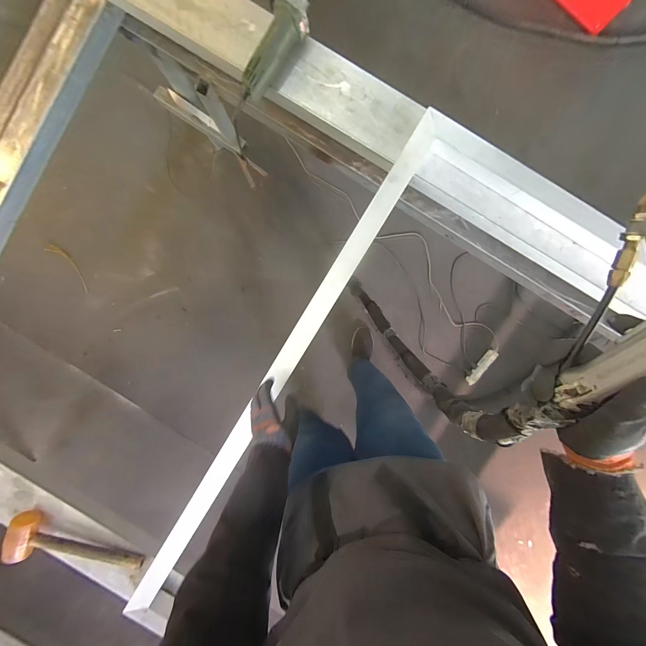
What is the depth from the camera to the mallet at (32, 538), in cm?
74.1
